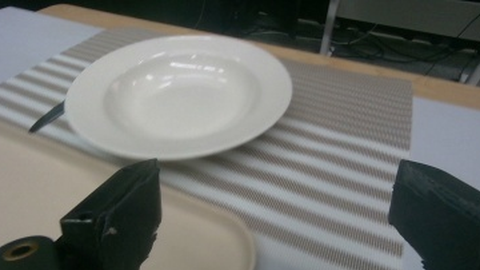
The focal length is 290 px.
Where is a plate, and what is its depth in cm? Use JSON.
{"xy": [180, 96], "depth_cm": 31.2}
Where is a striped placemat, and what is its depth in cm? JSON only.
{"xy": [302, 182], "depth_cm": 24.1}
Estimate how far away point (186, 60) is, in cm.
34.1
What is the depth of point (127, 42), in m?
0.421
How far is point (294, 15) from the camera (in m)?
1.634
